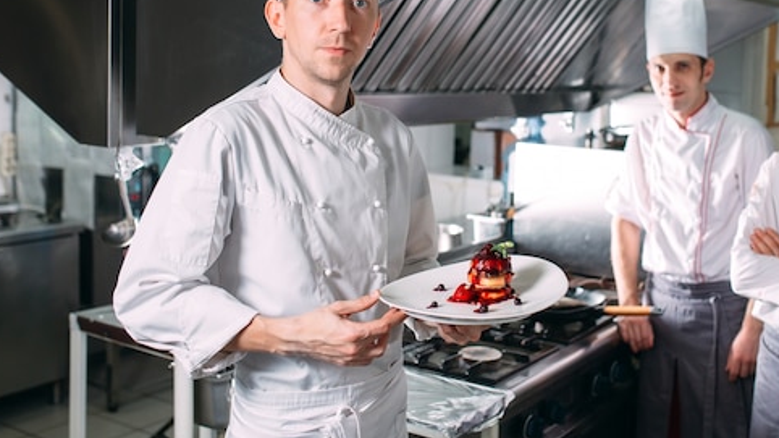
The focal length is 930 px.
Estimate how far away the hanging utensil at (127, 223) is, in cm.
304.7
